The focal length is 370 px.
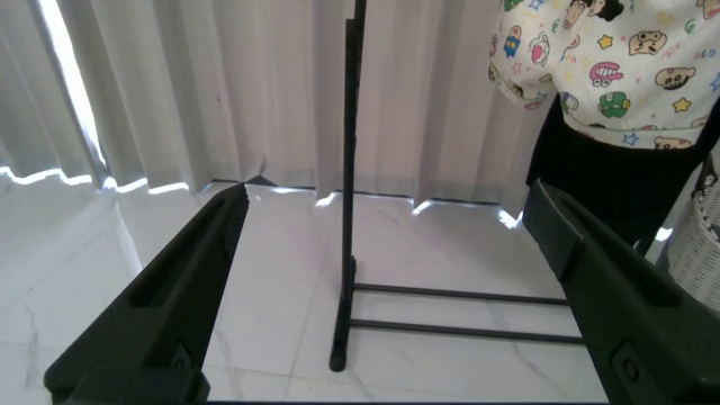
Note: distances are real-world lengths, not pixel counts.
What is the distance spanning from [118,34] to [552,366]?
168.3 centimetres

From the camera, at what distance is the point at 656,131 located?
63.4 centimetres

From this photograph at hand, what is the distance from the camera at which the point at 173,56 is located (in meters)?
1.297

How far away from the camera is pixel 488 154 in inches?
58.81

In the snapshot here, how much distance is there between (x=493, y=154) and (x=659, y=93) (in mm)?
892

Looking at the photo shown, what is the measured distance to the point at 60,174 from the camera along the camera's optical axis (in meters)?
1.584

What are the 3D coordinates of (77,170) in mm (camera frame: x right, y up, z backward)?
(-1197, 144, -1550)

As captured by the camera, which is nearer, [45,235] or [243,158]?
[45,235]

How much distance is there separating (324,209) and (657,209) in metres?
1.049

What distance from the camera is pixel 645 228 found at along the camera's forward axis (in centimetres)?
76.8

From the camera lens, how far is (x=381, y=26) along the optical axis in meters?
1.249

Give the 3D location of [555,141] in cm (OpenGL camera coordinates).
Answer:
(48.8, 15.5, -89.3)

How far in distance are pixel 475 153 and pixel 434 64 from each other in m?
0.405

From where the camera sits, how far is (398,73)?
1334 millimetres

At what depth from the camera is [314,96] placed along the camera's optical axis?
133.2 cm

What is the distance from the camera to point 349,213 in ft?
2.886

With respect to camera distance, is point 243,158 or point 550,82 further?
point 243,158

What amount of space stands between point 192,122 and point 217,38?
1.105 feet

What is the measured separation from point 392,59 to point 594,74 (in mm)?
780

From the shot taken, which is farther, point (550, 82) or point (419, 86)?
point (419, 86)

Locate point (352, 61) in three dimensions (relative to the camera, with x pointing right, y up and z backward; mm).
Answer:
(-8, 272, -695)
